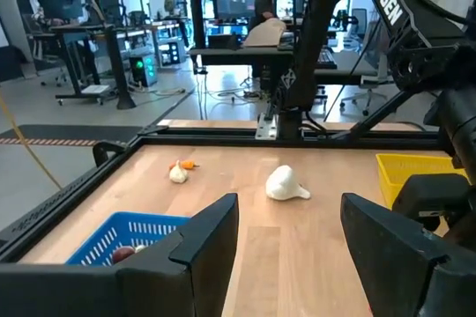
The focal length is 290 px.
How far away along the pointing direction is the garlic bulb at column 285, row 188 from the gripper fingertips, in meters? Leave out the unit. 0.332
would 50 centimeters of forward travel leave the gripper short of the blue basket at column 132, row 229 No
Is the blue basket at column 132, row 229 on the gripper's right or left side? left
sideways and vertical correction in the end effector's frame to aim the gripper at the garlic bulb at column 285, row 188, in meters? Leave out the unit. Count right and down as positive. (0.022, 0.149)
